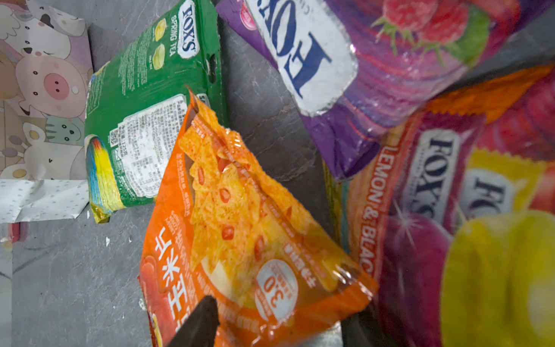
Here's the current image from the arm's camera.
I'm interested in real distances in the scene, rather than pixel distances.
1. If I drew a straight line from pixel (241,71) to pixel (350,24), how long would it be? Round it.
9 cm
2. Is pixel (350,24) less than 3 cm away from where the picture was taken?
no
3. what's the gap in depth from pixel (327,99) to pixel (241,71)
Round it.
7 cm
